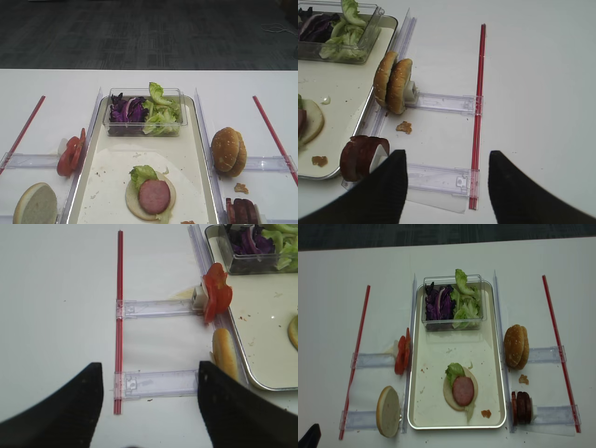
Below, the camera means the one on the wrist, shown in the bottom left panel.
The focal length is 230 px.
Horizontally, the upright red tomato slices near (217, 293) is offset from the gripper to the right.
Along the tool axis, the upright red tomato slices near (217, 293) sits beyond the tool tip by ten inches.
